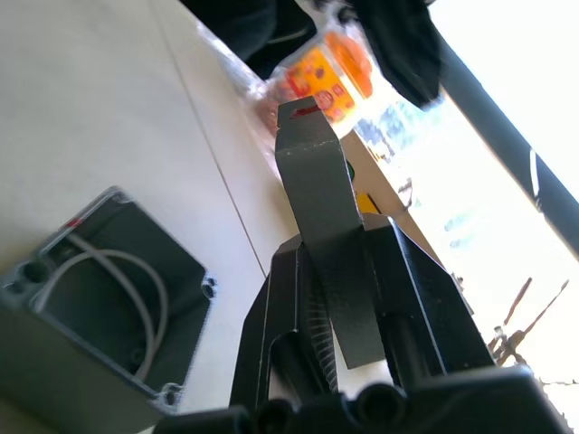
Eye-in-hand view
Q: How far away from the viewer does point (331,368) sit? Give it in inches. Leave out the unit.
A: 2.8
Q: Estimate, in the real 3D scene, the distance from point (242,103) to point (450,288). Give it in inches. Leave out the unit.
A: 19.7
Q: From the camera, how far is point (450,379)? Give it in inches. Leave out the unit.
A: 1.9
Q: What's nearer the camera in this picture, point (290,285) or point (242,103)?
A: point (290,285)
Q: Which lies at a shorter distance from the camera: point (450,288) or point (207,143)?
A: point (450,288)
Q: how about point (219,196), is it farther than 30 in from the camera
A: No
